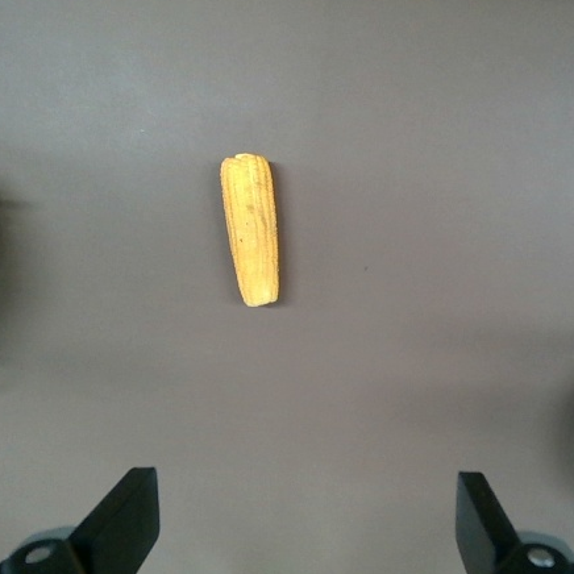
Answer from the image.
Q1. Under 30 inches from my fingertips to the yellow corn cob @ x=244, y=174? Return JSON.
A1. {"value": true}

